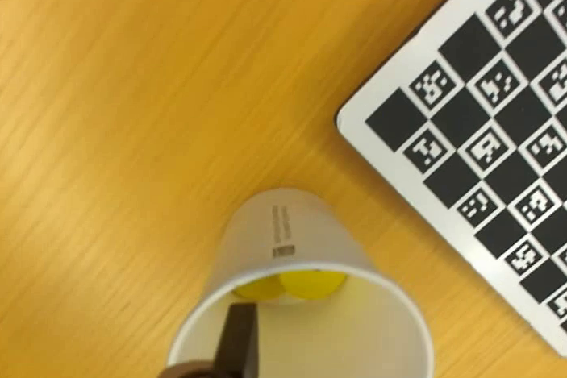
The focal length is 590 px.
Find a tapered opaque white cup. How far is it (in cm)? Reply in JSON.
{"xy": [346, 350], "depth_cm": 25.3}
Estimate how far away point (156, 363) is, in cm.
31.4
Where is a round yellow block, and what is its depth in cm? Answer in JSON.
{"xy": [310, 285], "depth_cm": 28.0}
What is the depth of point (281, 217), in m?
0.229
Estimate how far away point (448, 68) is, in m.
0.242
